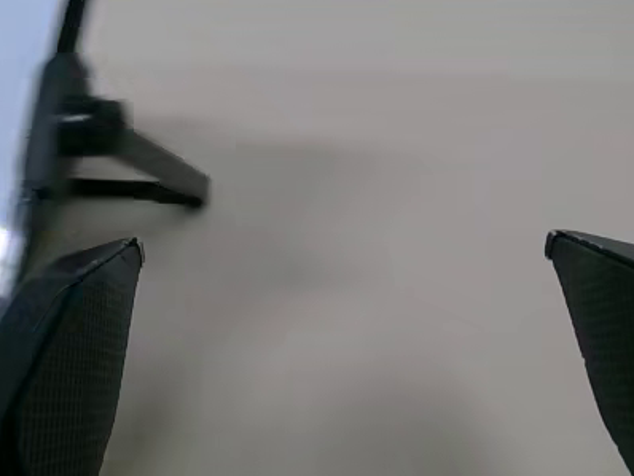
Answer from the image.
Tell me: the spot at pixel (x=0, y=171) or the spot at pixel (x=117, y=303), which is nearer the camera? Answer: the spot at pixel (x=117, y=303)
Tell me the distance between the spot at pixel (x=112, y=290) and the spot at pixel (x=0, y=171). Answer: 2.8 inches
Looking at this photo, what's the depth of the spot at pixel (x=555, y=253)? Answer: 4.3 inches
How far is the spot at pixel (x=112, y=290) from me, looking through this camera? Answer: 3.5 inches
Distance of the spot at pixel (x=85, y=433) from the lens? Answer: 3.0 inches
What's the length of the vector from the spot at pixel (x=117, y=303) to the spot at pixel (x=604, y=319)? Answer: 2.7 inches
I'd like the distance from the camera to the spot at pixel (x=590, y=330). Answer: 3.8 inches
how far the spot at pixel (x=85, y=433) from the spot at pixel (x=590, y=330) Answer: 2.8 inches
